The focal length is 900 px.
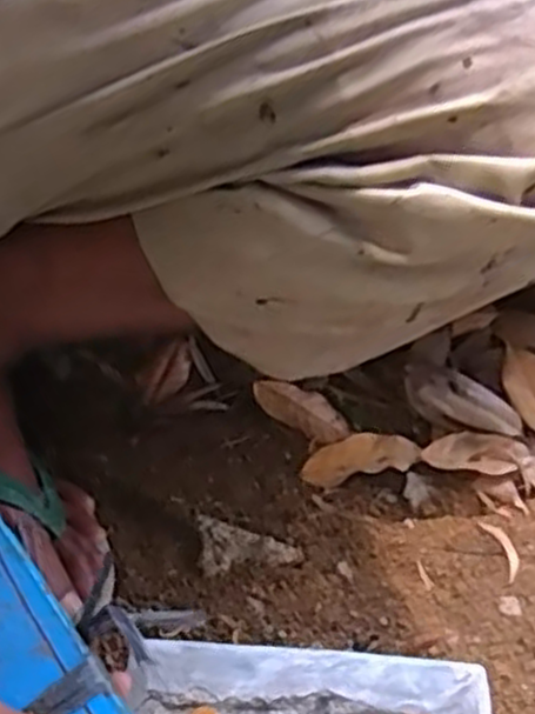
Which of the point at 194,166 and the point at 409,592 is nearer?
the point at 194,166

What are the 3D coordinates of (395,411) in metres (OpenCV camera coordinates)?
(0.087, 0.040, 0.633)

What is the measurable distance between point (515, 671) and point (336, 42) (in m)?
0.356

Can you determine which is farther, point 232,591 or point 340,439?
point 340,439

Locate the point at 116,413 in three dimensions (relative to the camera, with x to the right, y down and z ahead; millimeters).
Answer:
(-107, 41, 635)

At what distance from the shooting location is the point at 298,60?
1.474 feet

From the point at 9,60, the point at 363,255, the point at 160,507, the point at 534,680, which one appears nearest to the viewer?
the point at 9,60

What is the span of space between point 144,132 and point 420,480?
0.291 metres

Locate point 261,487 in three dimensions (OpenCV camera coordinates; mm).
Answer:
(-4, 89, 609)

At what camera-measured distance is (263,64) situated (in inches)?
17.62

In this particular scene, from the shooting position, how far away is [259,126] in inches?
17.95

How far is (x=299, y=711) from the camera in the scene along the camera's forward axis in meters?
0.455

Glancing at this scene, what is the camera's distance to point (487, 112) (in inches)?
17.91

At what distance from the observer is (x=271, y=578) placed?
56.0 cm

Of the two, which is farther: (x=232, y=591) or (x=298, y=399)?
(x=298, y=399)

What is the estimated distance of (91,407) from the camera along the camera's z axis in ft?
2.078

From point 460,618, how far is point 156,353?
0.275 metres

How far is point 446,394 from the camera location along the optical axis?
0.625m

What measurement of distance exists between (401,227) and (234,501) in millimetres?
230

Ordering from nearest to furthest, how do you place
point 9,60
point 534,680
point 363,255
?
1. point 9,60
2. point 363,255
3. point 534,680

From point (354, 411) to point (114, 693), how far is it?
289 mm

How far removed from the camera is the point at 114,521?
0.583 metres

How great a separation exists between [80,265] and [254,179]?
0.106m
